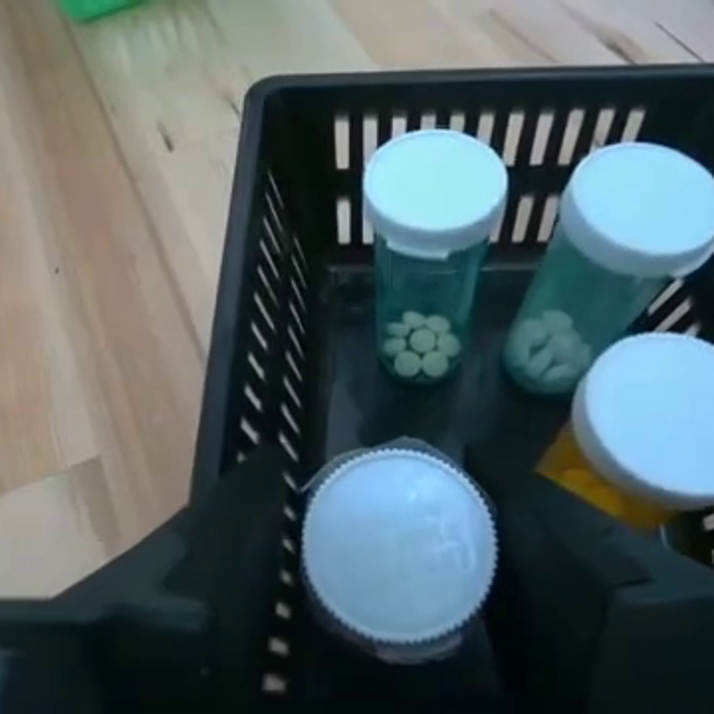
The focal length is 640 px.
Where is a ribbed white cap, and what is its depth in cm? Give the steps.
Location: (645, 201)
Edge pixels: (570, 181), (712, 238)
Apparent size = sqrt((712 - 570)**2 + (238 - 181)**2) = 153 px
Actual size ~ 2.7 cm
Depth = focal length * actual size / apparent size = 640 * 2.7 / 153 = 11.3 cm
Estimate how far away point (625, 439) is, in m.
0.101
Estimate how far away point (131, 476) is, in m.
0.165
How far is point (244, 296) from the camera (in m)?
0.129
